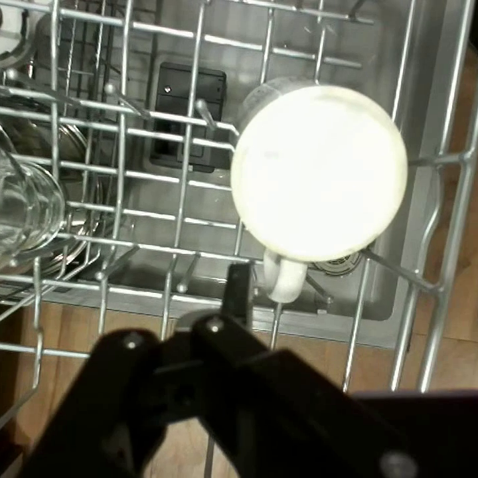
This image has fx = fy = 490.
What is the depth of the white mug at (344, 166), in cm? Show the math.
Actual size: about 8.0 cm
Endpoints: (236, 207), (404, 145)
Size in pixels = sqrt((404 - 236)^2 + (207 - 145)^2) = 179 px
Depth = focal length * actual size / size in pixels = 490 * 8.0 / 179 = 21.9 cm
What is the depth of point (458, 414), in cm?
9.2
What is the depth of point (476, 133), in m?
0.18
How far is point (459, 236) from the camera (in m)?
0.19
